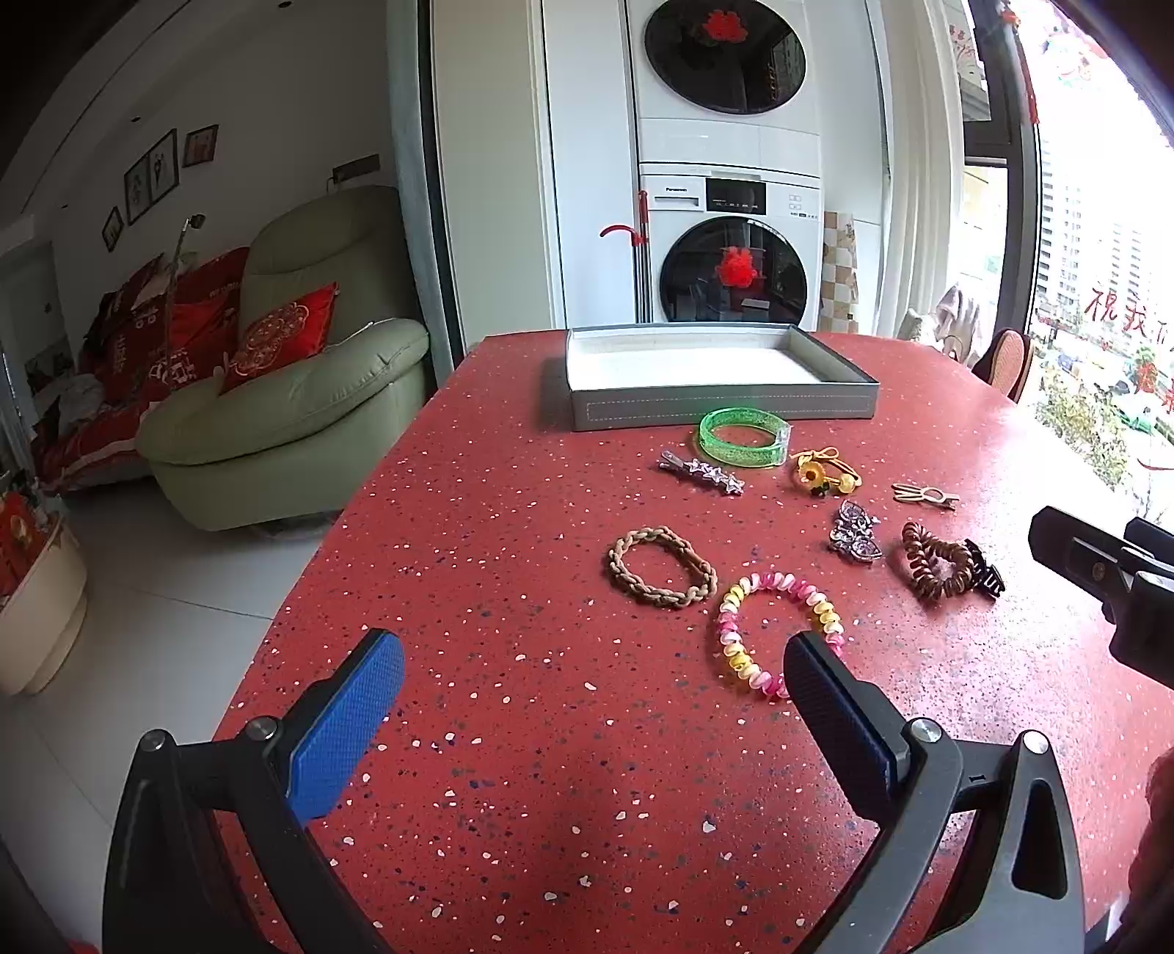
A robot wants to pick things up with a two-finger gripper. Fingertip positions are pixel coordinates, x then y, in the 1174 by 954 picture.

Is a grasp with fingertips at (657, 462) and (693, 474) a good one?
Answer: No

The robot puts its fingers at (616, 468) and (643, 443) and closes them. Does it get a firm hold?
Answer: No

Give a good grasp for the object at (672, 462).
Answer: [[690, 492], [715, 463]]

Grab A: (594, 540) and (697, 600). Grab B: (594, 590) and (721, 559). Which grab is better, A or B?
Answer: B

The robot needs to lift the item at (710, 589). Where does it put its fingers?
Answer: [[600, 594], [710, 551]]

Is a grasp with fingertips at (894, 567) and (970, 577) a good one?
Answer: Yes

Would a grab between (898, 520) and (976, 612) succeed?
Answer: Yes

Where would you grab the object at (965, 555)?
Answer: [[900, 523], [963, 614]]

